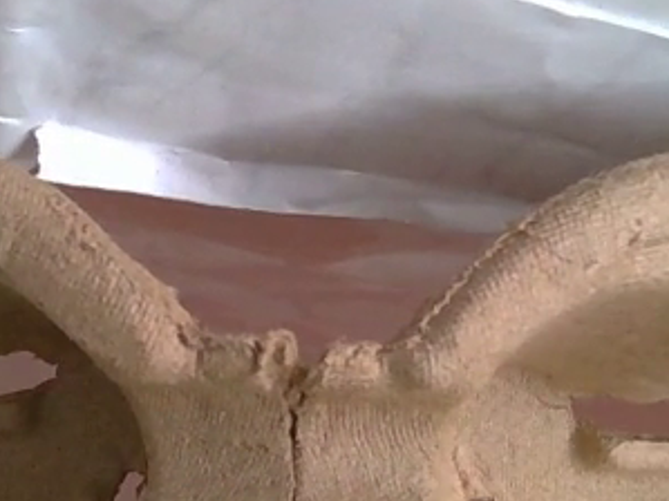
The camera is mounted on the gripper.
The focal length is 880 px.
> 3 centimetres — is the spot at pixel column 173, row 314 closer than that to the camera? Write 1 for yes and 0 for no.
0
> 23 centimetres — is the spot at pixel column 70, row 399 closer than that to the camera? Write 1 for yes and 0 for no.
1
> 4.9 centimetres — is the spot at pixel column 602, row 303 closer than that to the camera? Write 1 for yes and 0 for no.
0
